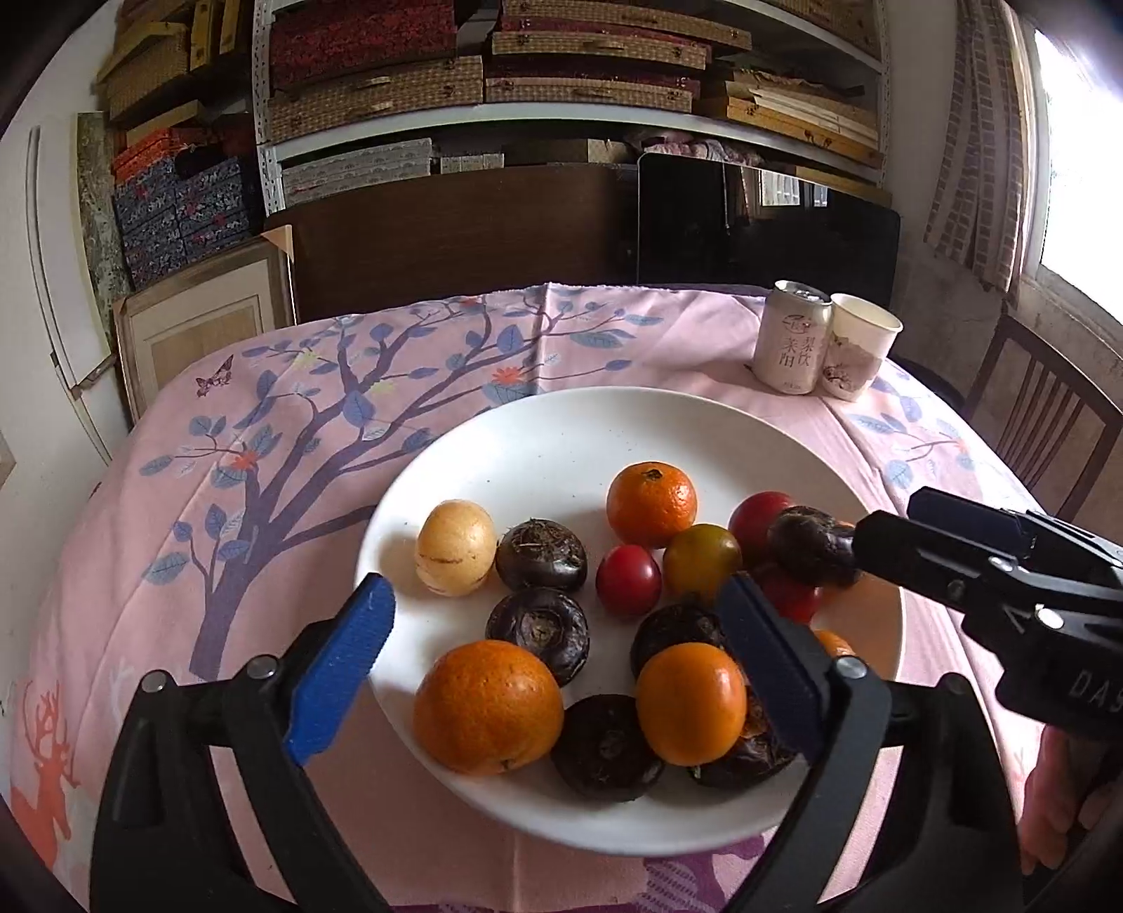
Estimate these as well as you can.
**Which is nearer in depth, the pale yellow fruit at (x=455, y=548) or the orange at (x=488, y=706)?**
The orange

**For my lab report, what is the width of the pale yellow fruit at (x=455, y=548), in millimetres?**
34 mm

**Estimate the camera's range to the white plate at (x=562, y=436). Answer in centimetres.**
26.5 cm

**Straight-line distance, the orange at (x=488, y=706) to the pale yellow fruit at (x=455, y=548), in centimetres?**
7.5 cm

